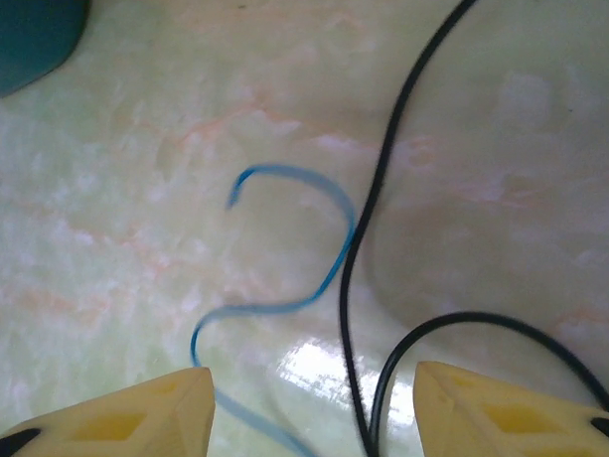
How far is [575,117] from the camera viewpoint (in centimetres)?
10.3

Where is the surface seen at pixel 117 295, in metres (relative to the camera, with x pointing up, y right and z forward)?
(-0.034, -0.095, 0.196)

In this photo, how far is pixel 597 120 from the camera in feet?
0.330

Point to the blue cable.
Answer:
[285, 172]

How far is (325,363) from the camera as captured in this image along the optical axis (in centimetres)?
14.0

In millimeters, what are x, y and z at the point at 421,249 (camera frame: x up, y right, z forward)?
(-7, 37, 123)

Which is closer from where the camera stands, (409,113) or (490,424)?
(490,424)

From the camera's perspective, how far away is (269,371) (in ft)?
0.499

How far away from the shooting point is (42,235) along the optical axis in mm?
228

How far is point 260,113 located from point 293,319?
0.264 feet

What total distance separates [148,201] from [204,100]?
0.055 metres

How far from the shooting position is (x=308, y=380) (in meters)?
0.144

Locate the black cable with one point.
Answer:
(376,192)

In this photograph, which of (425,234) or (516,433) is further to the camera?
(425,234)

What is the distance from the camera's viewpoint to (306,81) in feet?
0.466

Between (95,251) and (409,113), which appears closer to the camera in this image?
(409,113)

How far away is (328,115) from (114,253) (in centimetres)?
13.1

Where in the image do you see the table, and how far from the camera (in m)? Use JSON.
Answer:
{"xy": [106, 192], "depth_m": 0.198}

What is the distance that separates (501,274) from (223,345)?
11.1 centimetres

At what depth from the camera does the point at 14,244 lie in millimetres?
244
